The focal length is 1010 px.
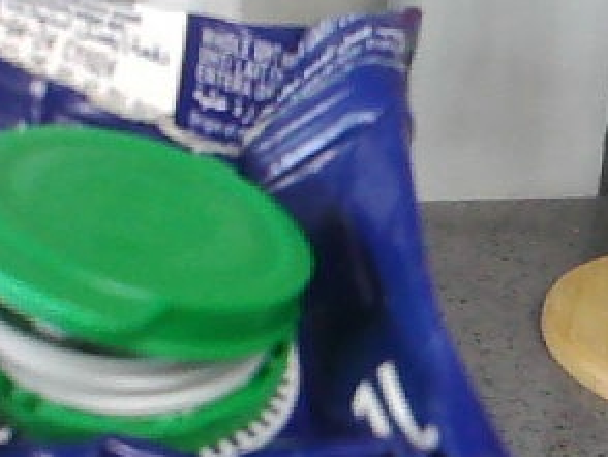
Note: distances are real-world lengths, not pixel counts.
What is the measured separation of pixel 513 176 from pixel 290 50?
47.0cm

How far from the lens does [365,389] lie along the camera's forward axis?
7.7 cm

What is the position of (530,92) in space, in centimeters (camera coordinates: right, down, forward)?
(11.4, -6.9, 53.7)

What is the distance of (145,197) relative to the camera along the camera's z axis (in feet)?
0.272

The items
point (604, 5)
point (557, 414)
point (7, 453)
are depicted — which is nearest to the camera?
point (7, 453)

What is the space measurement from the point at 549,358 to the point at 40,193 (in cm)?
37.1

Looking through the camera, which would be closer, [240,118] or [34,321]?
[34,321]

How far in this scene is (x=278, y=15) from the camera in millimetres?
527

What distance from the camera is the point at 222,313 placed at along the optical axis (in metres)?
0.073

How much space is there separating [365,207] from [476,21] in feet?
1.509

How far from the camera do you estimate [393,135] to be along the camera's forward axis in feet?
0.280

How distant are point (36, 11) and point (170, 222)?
1.29 inches

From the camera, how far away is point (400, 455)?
71mm

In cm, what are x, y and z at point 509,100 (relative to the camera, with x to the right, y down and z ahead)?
(10.5, -6.6, 54.1)

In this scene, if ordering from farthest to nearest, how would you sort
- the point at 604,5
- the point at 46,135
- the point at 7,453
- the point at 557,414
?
1. the point at 604,5
2. the point at 557,414
3. the point at 46,135
4. the point at 7,453

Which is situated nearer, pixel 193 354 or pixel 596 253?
pixel 193 354

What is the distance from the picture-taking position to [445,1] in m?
0.525

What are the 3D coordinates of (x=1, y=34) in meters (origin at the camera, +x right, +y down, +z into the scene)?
(-0.030, -0.019, 0.098)

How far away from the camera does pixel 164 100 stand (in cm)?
10.1

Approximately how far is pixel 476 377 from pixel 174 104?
0.329m

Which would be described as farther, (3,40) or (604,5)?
(604,5)

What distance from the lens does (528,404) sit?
394 millimetres

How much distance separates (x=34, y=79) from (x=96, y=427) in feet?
0.130
